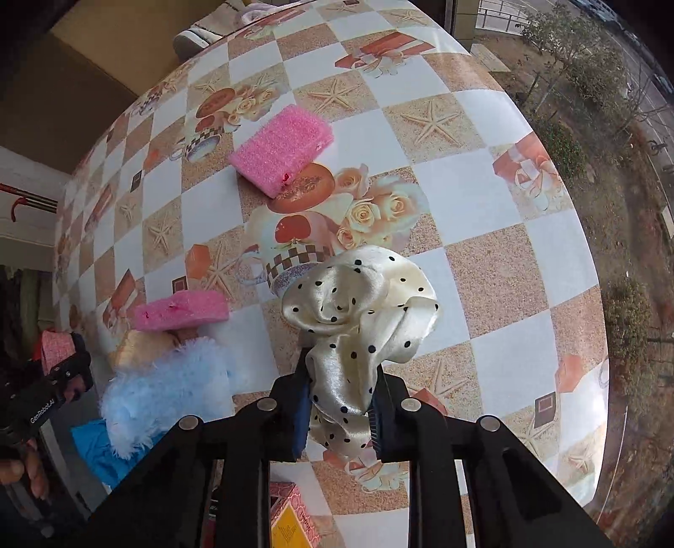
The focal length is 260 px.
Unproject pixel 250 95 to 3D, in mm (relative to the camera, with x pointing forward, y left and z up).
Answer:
(200, 92, 197)

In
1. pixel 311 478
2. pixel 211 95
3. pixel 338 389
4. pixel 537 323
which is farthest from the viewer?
pixel 211 95

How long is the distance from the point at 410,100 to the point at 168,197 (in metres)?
0.242

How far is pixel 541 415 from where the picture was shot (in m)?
0.131

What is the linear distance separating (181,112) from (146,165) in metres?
0.077

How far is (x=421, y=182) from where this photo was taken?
0.534ft

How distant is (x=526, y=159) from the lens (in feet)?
0.477

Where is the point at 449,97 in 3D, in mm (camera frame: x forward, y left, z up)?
(160, -92, 160)

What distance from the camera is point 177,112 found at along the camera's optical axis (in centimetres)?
22.1

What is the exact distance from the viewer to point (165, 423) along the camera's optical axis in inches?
5.00

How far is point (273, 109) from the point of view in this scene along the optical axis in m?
0.192

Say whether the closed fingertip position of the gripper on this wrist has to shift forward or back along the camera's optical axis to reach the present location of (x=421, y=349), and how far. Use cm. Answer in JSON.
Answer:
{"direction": "forward", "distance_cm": 2.7}

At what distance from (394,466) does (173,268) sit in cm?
24.3

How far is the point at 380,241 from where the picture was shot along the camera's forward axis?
166 millimetres

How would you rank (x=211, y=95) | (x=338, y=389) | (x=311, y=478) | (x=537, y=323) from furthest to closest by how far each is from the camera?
(x=211, y=95), (x=311, y=478), (x=537, y=323), (x=338, y=389)

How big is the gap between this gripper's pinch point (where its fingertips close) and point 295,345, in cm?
5.3

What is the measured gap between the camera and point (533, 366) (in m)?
0.137

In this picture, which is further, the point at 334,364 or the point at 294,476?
the point at 294,476

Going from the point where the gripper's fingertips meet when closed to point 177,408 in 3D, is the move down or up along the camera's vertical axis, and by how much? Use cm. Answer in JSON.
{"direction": "down", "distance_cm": 3.9}

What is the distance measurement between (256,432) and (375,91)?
0.794ft

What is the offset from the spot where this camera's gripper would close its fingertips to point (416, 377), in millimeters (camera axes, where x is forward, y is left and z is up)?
(26, -48, -20)

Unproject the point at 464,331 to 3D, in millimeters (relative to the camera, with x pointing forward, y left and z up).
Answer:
(151, -79, -28)

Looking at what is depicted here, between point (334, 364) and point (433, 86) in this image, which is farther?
point (433, 86)

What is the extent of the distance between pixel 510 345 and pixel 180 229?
28.1 cm

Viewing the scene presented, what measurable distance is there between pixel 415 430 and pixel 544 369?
14.3 cm

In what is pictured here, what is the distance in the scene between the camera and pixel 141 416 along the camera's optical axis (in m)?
0.126

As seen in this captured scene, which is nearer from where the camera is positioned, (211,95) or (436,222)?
(436,222)
